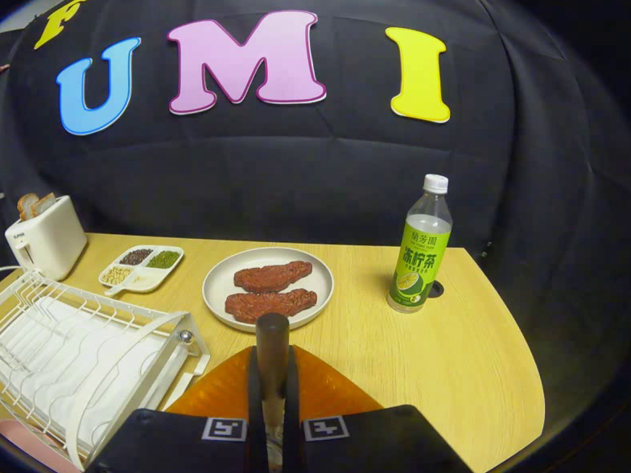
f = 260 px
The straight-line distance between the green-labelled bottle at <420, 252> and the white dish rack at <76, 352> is 48 centimeters.
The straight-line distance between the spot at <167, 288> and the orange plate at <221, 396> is 37 centimeters.
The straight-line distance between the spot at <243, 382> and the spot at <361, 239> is 58 centimeters.
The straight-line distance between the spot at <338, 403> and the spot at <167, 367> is 23 centimeters.
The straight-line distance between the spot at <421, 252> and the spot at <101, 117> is 77 centimeters.
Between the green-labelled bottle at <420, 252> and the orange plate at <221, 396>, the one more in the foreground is the orange plate.
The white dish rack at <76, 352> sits 21 centimeters from the camera.
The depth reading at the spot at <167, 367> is 22 centimeters.
